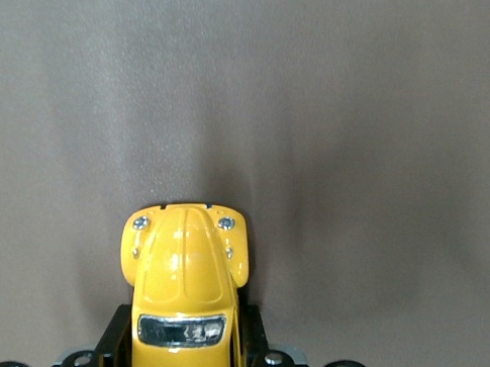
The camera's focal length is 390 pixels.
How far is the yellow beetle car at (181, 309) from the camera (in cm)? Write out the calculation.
Physical size ~ 3.5 cm
Edge pixels: (132, 309), (237, 309)
Apparent size = 237 - 132 = 105 px
Depth = focal length * physical size / apparent size = 390 * 3.5 / 105 = 13.0 cm
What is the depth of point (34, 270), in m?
0.155
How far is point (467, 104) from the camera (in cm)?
13.8
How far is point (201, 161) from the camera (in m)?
0.145
